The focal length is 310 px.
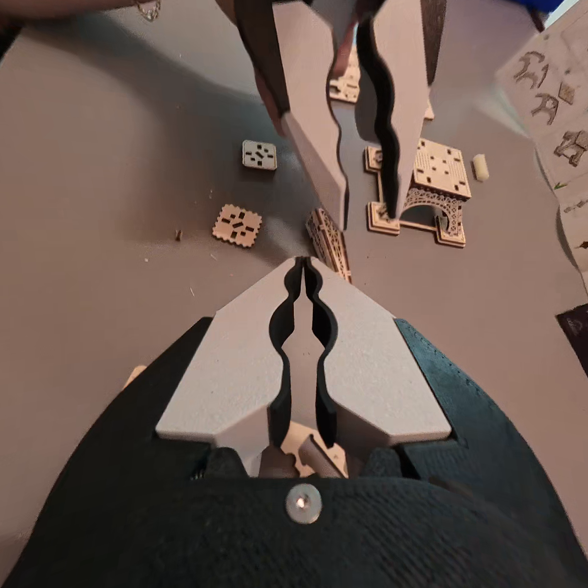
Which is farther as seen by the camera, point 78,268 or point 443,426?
point 78,268

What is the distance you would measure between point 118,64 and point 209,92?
6.9 centimetres

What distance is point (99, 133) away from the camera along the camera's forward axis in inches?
8.41

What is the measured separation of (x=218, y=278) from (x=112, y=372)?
7.4 cm

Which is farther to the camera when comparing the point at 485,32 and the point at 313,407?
the point at 485,32

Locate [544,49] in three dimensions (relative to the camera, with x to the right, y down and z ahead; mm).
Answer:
(257, -251, 306)

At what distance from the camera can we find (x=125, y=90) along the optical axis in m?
0.233

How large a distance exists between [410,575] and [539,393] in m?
0.231

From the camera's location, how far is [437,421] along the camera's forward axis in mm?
66

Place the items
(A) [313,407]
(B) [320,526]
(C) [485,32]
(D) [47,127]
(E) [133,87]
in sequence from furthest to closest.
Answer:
(C) [485,32]
(E) [133,87]
(D) [47,127]
(A) [313,407]
(B) [320,526]

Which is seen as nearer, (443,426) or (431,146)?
(443,426)

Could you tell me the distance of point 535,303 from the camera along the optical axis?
0.243 meters

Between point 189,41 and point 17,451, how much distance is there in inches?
12.49

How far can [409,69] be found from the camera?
0.473 feet

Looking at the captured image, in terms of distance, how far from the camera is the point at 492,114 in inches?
13.27

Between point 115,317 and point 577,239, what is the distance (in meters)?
0.368

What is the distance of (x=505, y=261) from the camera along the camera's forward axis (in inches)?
10.01

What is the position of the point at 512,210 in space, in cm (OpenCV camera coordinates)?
(20.4, -7.7, 28.1)

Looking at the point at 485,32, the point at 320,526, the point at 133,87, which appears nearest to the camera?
the point at 320,526

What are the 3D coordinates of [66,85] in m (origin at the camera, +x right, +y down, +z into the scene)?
(-0.161, -0.148, 0.223)

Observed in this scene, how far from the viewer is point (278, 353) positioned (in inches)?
3.27

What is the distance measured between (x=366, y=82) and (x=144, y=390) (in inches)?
7.35

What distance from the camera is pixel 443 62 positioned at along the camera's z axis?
1.170 feet
